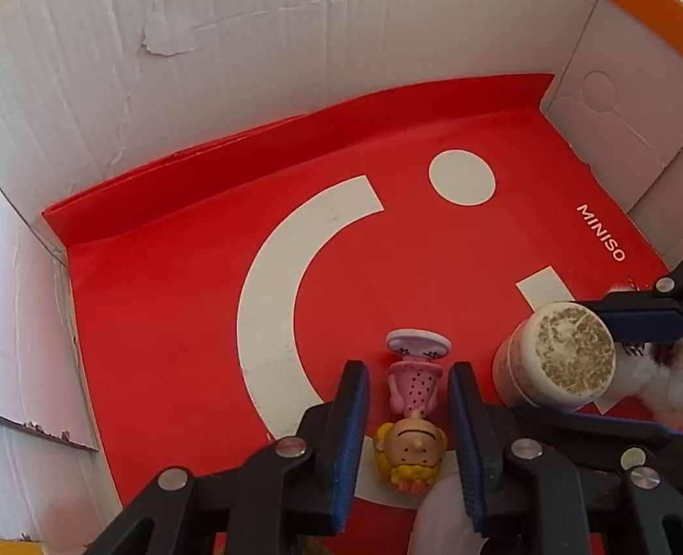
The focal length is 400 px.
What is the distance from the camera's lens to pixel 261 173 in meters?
0.162

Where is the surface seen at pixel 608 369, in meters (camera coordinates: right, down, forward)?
(0.081, 0.029, 0.100)

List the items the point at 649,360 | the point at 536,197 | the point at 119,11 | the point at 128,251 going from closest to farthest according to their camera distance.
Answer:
the point at 119,11 → the point at 649,360 → the point at 128,251 → the point at 536,197

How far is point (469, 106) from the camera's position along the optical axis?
0.181m

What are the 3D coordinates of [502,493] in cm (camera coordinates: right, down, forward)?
(3.0, 4.3, 6.6)

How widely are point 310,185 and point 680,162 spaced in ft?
0.575

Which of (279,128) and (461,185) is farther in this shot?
(461,185)

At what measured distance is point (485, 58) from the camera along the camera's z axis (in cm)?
15.8

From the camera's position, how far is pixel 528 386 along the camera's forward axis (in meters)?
0.105

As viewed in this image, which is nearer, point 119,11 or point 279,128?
point 119,11

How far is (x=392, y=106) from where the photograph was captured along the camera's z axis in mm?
164

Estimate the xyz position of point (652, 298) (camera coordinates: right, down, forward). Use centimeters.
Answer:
(10.6, 0.8, 10.6)

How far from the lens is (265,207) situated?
159 millimetres

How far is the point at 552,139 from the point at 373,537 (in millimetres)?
209

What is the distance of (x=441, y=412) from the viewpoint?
0.409 feet

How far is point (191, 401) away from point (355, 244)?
8.5 centimetres

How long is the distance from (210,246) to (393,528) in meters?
0.120

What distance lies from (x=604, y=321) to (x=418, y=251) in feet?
0.250

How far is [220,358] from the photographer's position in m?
0.131

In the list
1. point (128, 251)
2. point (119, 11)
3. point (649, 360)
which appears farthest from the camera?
point (128, 251)

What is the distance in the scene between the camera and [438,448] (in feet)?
0.339

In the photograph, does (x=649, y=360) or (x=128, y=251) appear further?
(x=128, y=251)

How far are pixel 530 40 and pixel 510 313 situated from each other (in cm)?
13.4
